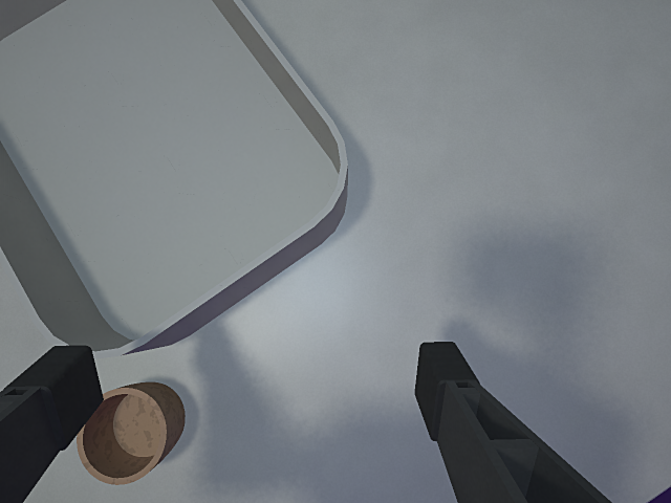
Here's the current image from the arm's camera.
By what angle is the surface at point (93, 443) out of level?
88 deg
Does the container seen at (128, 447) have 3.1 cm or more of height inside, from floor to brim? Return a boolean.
False
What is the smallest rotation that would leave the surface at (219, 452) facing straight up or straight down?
0 deg
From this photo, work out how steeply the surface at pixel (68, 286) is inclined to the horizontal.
90 deg
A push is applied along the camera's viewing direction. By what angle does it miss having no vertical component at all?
81 deg
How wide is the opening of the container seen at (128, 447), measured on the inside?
3.1 cm
